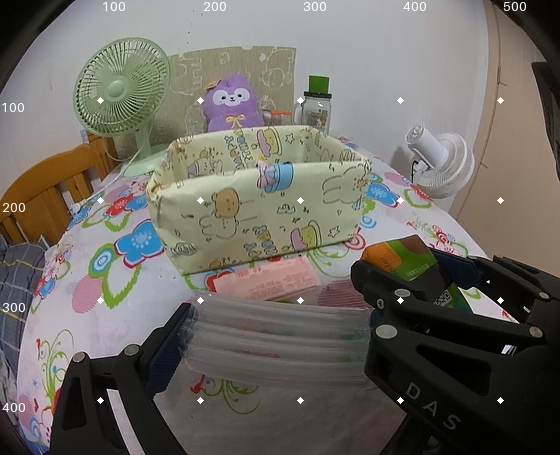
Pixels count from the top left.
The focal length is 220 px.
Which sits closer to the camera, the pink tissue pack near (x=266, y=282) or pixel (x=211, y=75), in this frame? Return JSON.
{"answer": "pink tissue pack near (x=266, y=282)"}
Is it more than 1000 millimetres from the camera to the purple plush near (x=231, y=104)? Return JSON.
{"answer": false}
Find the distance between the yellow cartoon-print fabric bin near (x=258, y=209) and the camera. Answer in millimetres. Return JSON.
{"answer_mm": 166}
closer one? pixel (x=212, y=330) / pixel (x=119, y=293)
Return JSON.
{"answer": "pixel (x=212, y=330)"}
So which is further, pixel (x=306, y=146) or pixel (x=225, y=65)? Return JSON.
{"answer": "pixel (x=225, y=65)"}
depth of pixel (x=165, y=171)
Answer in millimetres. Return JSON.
{"answer_mm": 172}
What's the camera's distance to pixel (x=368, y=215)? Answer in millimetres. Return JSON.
{"answer_mm": 280}
